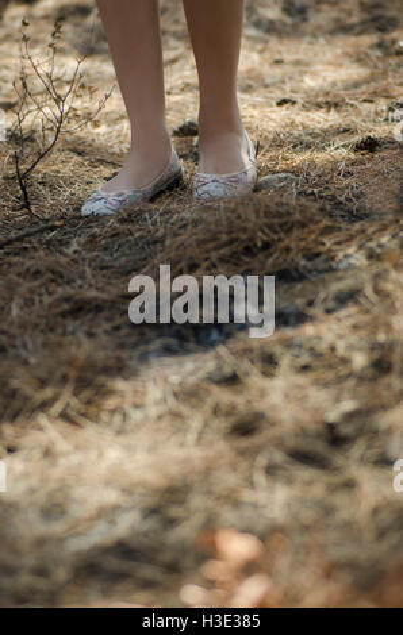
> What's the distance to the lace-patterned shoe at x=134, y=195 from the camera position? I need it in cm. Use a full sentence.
The distance between the lens and the lace-patterned shoe at x=134, y=195 is 136 centimetres.
